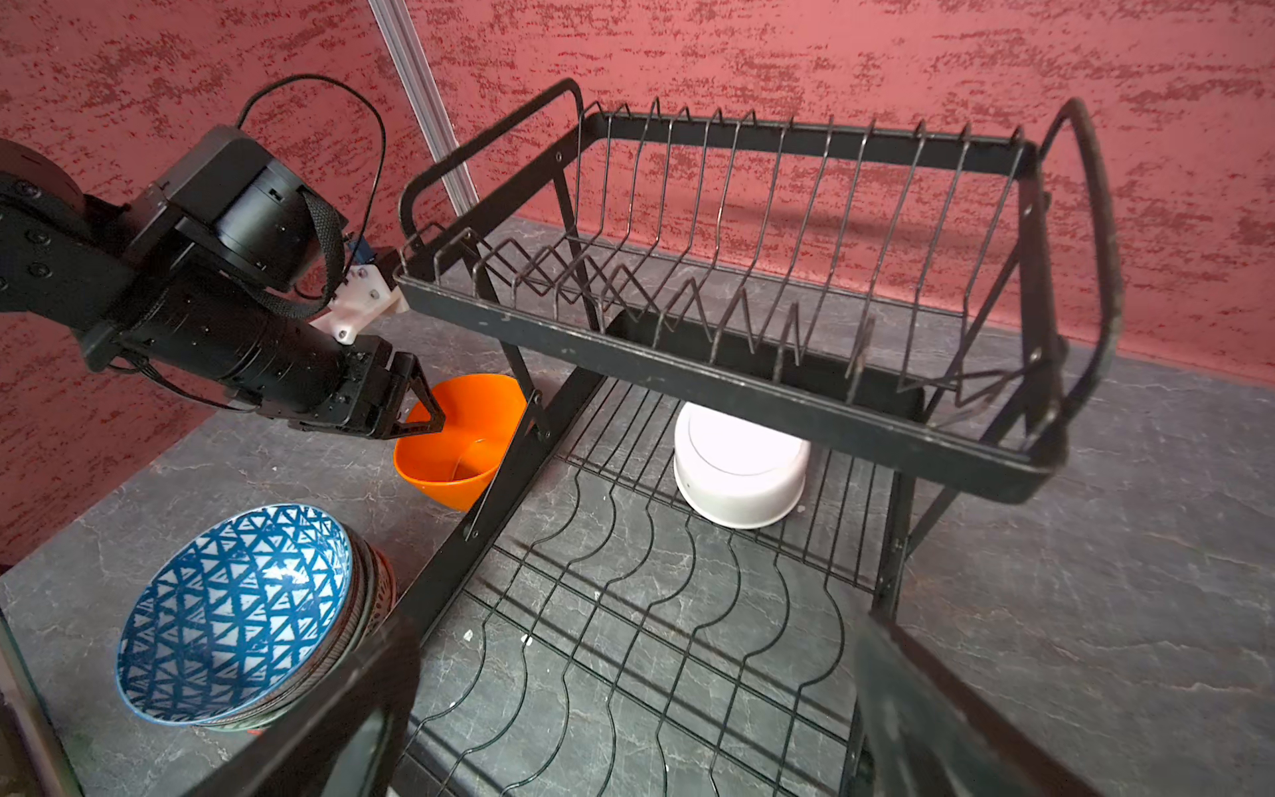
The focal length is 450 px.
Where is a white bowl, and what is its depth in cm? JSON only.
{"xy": [741, 463], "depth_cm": 32.6}
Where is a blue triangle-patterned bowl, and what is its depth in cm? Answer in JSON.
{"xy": [236, 610], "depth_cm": 29.6}
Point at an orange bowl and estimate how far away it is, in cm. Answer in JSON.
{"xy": [449, 463], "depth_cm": 44.0}
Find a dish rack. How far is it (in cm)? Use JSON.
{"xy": [635, 640], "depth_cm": 31.2}
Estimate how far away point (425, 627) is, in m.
0.327
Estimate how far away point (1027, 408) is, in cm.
13.4
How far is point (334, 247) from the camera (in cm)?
27.4
